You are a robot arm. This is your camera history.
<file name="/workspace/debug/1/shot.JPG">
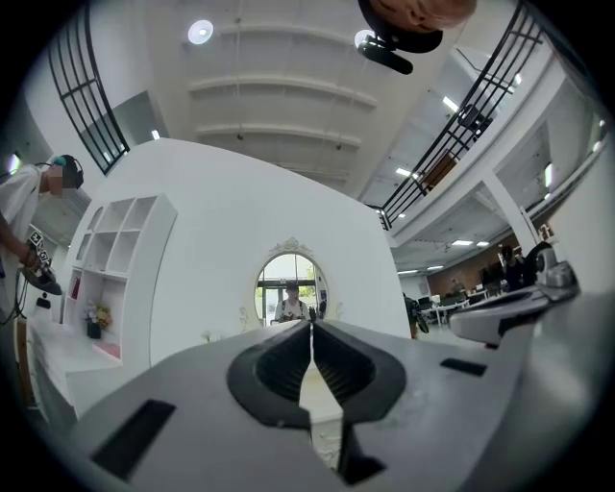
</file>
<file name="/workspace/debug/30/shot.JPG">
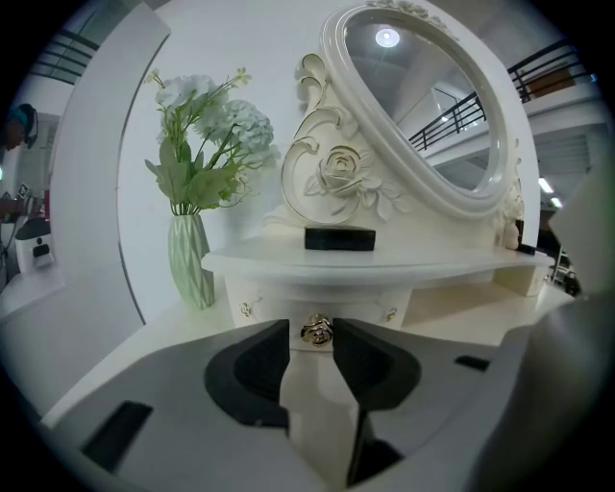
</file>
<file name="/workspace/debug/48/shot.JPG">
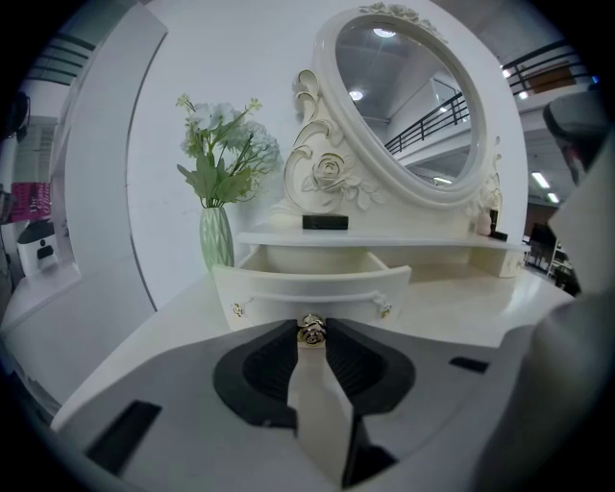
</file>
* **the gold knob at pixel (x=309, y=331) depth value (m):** 0.10
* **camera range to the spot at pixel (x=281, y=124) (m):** 0.24
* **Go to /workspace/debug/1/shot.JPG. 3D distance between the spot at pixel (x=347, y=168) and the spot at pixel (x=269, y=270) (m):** 5.72
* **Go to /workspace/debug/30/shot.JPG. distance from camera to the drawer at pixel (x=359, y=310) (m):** 0.10
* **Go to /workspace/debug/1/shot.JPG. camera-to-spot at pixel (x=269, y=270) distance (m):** 0.91
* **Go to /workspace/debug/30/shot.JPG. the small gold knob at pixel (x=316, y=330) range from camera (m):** 0.09
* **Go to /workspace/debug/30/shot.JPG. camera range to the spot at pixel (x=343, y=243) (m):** 0.12
